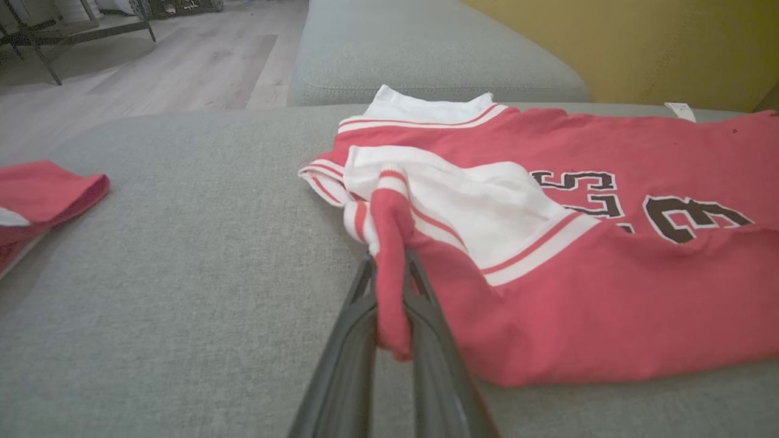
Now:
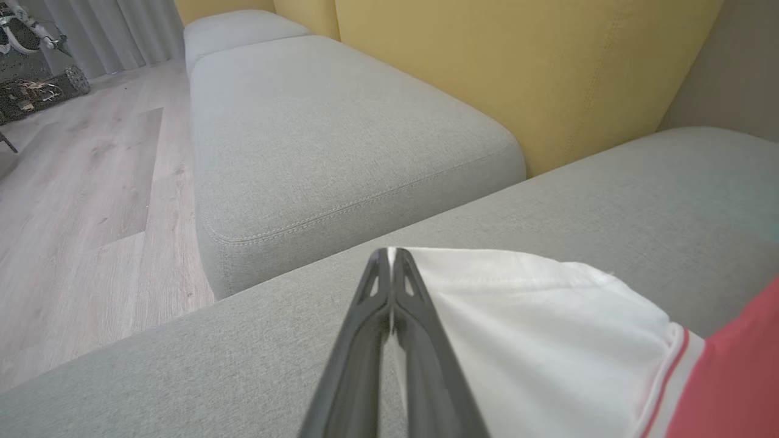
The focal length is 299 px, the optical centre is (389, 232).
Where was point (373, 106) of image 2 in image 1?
[462, 31]
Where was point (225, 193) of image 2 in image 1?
[320, 57]
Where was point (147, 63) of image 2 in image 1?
[274, 0]
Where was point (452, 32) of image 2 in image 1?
out of view
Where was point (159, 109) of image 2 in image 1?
[275, 35]
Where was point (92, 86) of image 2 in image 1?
[225, 7]
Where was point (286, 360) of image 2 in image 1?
[338, 118]
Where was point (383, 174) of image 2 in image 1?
[451, 73]
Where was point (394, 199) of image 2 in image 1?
[454, 95]
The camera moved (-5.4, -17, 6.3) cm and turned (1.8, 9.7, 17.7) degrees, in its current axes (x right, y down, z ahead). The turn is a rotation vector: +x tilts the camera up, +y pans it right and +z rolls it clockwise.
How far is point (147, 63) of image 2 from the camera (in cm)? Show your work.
Same point in image 1: (274, 0)
Lens distortion: too large to triangulate
Depth ≈ 252.1 cm
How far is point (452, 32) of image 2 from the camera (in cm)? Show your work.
Same point in image 1: out of view, so can't triangulate
Depth ≈ 63.7 cm
